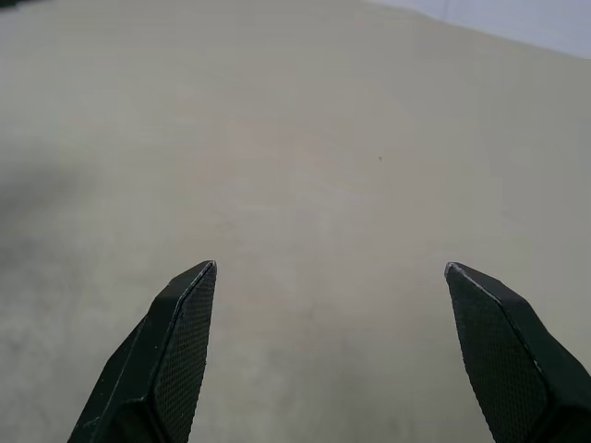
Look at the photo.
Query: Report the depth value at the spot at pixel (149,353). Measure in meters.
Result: 0.067
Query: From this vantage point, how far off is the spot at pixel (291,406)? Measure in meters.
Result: 0.143
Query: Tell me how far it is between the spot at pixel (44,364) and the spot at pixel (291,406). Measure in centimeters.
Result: 12.4
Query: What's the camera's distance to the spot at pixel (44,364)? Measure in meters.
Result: 0.176
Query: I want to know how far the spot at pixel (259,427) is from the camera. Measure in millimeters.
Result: 141
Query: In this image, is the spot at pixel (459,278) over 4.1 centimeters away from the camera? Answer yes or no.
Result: yes
